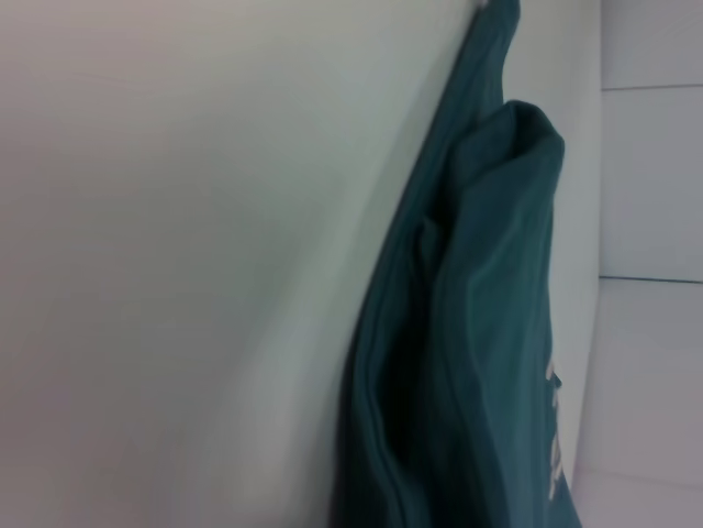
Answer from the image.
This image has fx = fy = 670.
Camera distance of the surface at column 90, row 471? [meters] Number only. 0.102
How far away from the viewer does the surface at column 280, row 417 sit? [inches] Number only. 6.1
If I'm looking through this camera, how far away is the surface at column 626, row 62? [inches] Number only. 35.5
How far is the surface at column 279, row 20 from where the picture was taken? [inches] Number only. 5.6
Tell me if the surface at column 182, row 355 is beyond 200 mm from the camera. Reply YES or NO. NO.
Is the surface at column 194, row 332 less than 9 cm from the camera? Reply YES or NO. NO.
